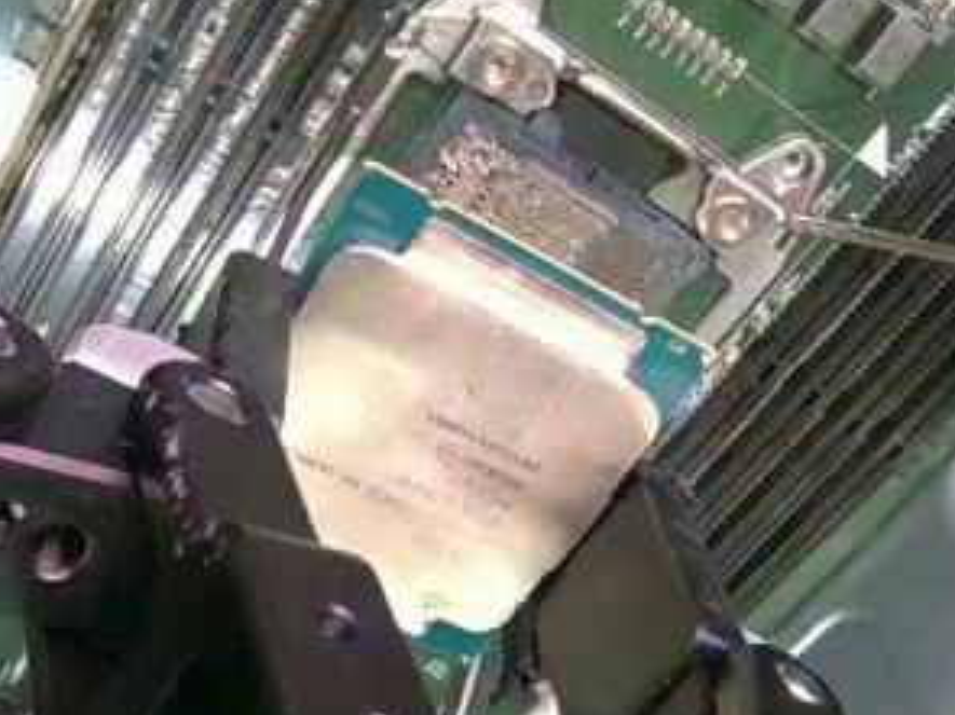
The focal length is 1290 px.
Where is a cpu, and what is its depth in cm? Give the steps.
Pixel: (464, 425)
Edge pixels: (292, 335), (601, 512)
Size in the image = sqrt((601 - 292)^2 + (512 - 335)^2) = 356 px
True size ≈ 4.1 cm
Distance = focal length * true size / size in the image = 1290 * 4.1 / 356 = 14.9 cm
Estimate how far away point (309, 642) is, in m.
0.08
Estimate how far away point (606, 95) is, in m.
0.20
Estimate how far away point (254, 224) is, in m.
0.21
